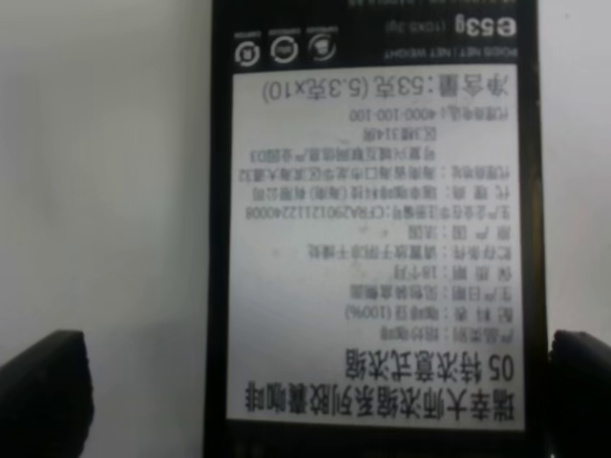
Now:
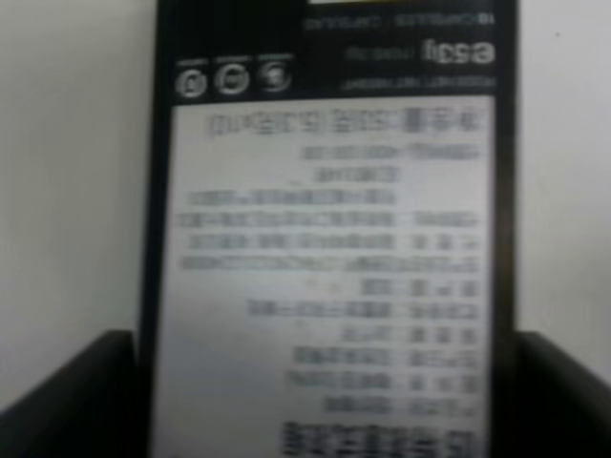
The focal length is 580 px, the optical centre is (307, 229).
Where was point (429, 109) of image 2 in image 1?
[461, 76]
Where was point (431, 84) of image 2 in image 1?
[462, 54]
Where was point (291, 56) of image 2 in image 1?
[336, 29]
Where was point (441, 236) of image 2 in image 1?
[477, 187]
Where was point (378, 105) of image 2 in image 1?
[417, 72]
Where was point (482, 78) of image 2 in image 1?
[506, 49]
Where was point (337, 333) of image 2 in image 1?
[389, 272]
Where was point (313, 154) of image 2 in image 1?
[361, 116]
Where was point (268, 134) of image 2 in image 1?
[318, 98]
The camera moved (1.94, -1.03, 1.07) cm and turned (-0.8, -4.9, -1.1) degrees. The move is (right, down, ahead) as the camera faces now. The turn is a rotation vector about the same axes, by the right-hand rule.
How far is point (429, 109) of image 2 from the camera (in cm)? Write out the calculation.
In image 1: (461, 76)
Lens distortion: small
Corrected for the turn = (461, 76) rotated by (0.8, 4.9, 1.1) degrees = (519, 67)
Shift in x = 519 − 429 = 90 px
Pixels from centre = 519 − 307 = 212 px
Depth = (focal length × move right − pixels from centre × move ahead) / shift = (580 × 1.94 − 212 × 1.07) / 90 = (1125.2 − 226.84) / 90 = 898.36 / 90 = 10.0 cm
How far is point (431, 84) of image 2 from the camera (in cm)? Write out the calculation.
In image 1: (462, 54)
Lens distortion: small
Corrected for the turn = (462, 54) rotated by (0.8, 4.9, 1.1) degrees = (521, 44)
Shift in x = 521 − 431 = 90 px
Pixels from centre = 521 − 307 = 214 px
Depth = (focal length × move right − pixels from centre × move ahead) / shift = (580 × 1.94 − 214 × 1.07) / 90 = (1125.2 − 228.98) / 90 = 896.22 / 90 = 10.0 cm
